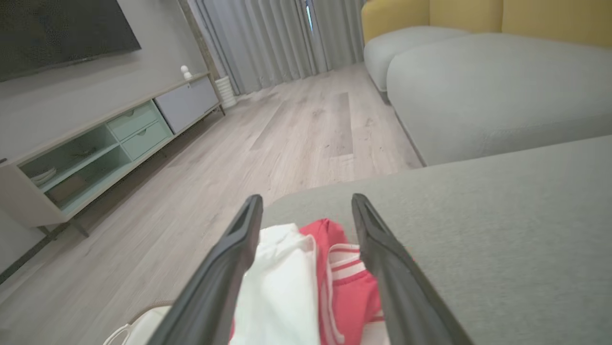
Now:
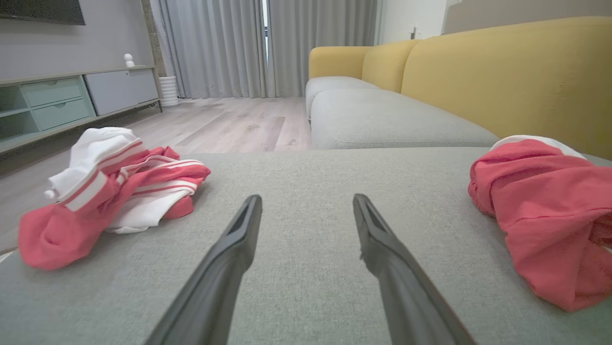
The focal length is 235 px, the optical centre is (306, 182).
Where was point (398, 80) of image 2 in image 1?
[498, 14]
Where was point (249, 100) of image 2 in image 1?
[302, 82]
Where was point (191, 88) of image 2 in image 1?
[243, 83]
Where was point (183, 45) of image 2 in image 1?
[228, 42]
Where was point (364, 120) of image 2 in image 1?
[509, 90]
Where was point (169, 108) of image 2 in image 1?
[230, 109]
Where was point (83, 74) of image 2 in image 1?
[153, 97]
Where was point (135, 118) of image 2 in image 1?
[203, 126]
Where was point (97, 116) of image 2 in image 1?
[174, 134]
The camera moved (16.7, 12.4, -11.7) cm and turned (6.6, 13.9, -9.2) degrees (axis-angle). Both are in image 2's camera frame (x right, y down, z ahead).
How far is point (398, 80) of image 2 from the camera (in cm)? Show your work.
In image 1: (498, 14)
Lens distortion: too large to triangulate
Depth by eye ≈ 161.8 cm
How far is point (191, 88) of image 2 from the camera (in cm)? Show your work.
In image 1: (243, 83)
Lens distortion: small
Without the rotation = (243, 83) rotated by (-6.6, -13.9, 9.2) degrees = (197, 92)
Parallax in x = 197 - 191 = 6 px, too small to triangulate
Depth by eye ≈ 348.6 cm
